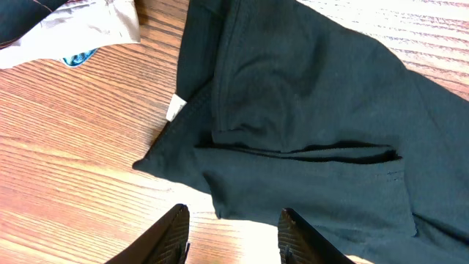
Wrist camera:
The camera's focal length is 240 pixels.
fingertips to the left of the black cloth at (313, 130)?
yes

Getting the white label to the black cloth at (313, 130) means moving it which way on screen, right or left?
right

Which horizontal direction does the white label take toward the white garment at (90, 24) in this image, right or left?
left

